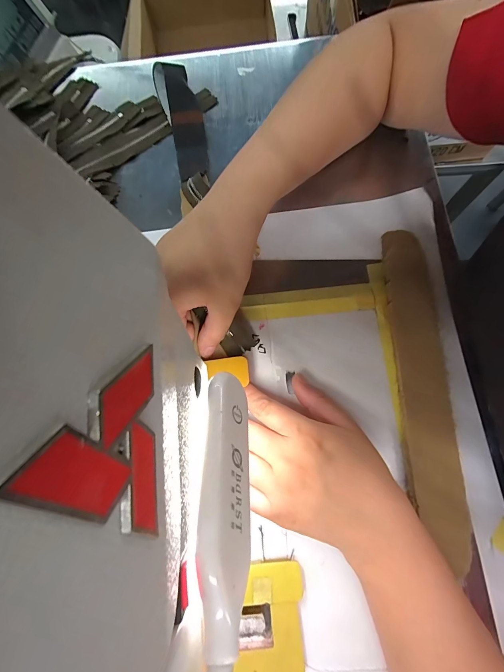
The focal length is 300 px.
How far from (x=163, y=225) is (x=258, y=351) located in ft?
0.510

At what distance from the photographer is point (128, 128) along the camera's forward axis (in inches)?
12.70

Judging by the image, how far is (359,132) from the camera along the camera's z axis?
0.901 ft

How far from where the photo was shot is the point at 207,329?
9.28 inches

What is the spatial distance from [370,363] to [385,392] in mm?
27

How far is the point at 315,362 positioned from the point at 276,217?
0.472 ft

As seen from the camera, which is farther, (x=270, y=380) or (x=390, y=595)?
(x=270, y=380)

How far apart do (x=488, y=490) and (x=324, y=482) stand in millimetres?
148

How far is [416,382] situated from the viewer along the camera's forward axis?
23.9 cm

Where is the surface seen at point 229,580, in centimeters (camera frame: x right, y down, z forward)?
(-0.8, 8.6, 10.5)

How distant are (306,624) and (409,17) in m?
0.462

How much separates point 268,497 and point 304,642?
118mm

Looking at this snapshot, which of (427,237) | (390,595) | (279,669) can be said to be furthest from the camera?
(427,237)

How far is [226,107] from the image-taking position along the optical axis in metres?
0.326

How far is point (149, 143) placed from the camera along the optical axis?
1.039 ft

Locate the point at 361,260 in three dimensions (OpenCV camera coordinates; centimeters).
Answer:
(10.0, -7.0, 27.6)

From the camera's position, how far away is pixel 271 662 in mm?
207

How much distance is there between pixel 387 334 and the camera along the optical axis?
26.0 centimetres

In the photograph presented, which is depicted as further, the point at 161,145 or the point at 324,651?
the point at 161,145

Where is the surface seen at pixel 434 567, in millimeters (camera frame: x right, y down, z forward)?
(107, 136, 176)

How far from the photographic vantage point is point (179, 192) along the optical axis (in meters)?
0.302

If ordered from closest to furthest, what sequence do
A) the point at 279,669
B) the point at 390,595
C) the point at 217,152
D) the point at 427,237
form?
1. the point at 390,595
2. the point at 279,669
3. the point at 427,237
4. the point at 217,152

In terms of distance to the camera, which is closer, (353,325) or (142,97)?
(353,325)
